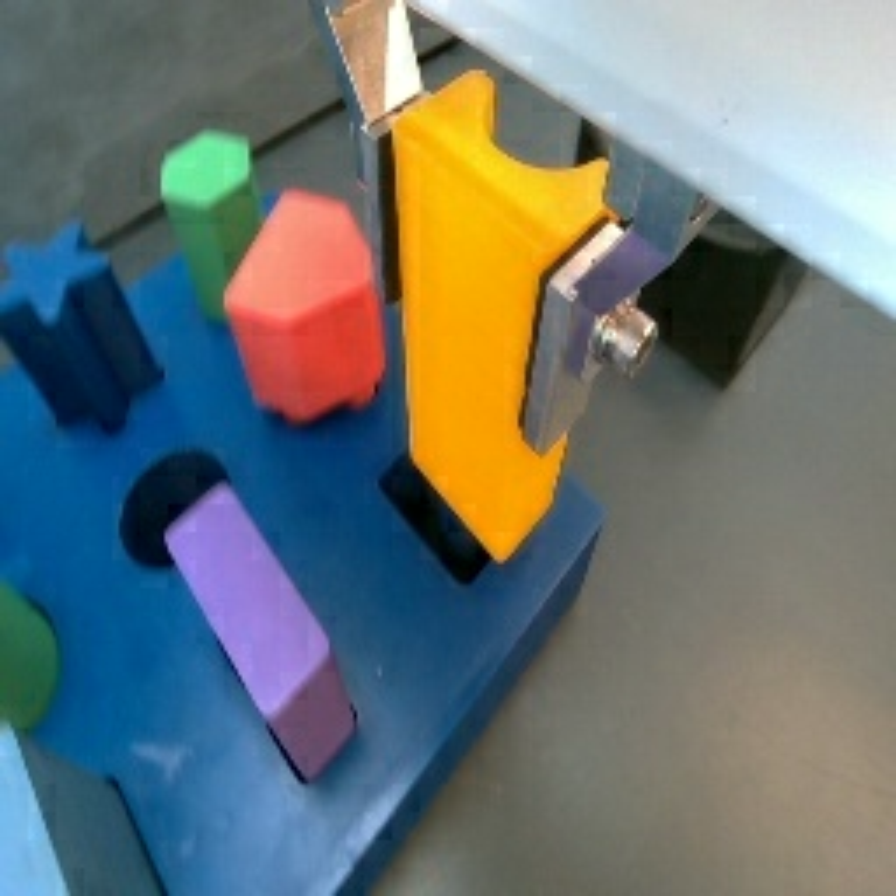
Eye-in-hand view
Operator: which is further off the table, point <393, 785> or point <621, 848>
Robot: Point <393, 785>.
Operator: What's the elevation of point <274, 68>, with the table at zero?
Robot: ~3 centimetres.
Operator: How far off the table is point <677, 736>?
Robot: ~0 centimetres.
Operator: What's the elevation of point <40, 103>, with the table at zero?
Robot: ~6 centimetres.
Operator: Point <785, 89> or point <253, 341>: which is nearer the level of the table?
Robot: Point <253, 341>.
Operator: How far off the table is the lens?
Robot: ~23 centimetres.
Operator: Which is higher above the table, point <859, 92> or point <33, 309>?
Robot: Point <859, 92>.
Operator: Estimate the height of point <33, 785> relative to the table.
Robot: ~10 centimetres.
